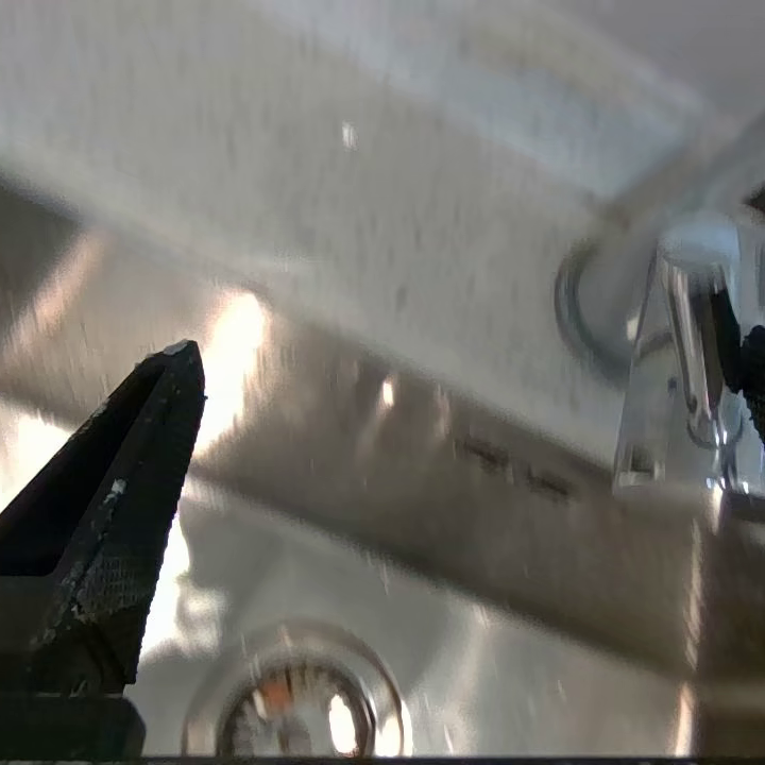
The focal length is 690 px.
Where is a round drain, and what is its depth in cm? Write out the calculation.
Location: (299, 699)
Endpoints: (200, 689), (394, 689)
Span in the image = 394 - 200 = 194 px
Physical span ≈ 10.5 cm
Distance = focal length * physical span / span in the image = 690 * 10.5 / 194 = 37.3 cm
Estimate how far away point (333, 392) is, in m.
0.238
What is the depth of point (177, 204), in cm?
19.6
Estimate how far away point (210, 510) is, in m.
0.382
